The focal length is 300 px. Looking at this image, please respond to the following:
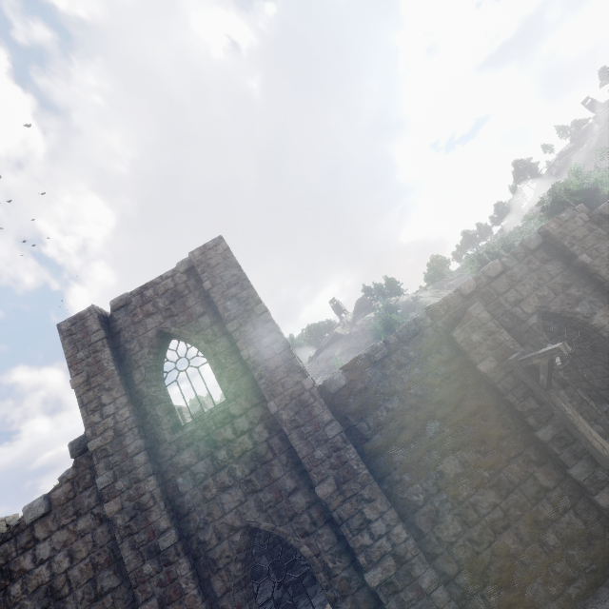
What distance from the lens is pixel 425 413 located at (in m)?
8.17

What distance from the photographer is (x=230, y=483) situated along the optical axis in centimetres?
789

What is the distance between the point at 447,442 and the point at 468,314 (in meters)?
3.52

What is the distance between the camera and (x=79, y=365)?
912 centimetres

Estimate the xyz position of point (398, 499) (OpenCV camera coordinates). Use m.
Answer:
(2.32, 4.82, 7.54)

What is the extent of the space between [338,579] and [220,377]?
5.67 m

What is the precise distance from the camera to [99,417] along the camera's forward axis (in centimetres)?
848

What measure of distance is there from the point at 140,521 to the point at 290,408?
4486mm

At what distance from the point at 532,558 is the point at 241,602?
22.1 feet

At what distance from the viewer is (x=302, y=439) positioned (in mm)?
7883

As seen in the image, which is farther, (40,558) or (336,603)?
(40,558)

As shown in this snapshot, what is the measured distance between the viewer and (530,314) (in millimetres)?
8906

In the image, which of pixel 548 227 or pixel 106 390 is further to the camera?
pixel 548 227

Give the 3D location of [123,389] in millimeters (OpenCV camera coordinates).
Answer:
(-5204, 2445, 8742)

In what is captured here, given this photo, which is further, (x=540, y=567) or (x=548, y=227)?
(x=548, y=227)

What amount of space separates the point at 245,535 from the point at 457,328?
770 cm

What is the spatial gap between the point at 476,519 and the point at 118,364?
412 inches

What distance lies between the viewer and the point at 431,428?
805 cm

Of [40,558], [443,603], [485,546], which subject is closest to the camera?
[443,603]

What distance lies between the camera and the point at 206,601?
22.7 ft

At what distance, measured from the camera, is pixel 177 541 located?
23.6 ft

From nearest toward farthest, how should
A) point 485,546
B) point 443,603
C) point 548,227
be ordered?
1. point 443,603
2. point 485,546
3. point 548,227

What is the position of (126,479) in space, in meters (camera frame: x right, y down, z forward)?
(-4.58, 4.48, 7.82)
